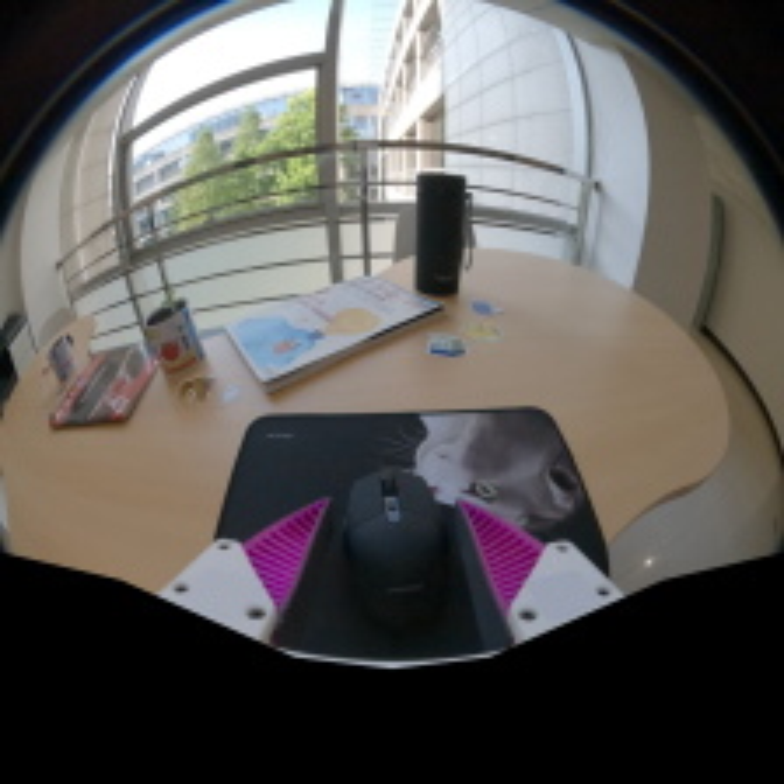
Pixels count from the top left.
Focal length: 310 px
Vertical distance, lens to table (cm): 20.7
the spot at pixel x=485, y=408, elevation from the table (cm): 0.0
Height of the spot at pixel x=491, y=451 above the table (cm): 0.0
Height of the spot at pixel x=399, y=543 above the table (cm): 4.5
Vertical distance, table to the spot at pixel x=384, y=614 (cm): 2.6
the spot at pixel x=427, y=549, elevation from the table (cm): 4.2
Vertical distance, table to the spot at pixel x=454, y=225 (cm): 12.3
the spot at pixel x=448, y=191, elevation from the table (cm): 17.9
